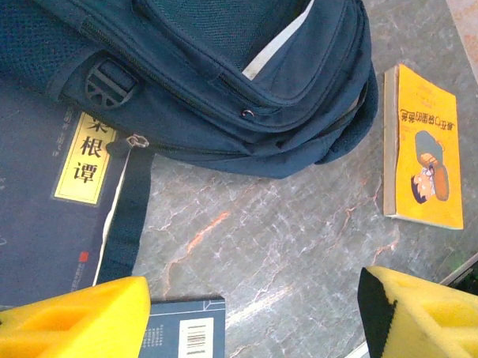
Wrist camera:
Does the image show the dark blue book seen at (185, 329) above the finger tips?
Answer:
No
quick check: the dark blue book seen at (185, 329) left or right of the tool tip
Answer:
Left
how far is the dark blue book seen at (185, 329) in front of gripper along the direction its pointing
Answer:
108 mm
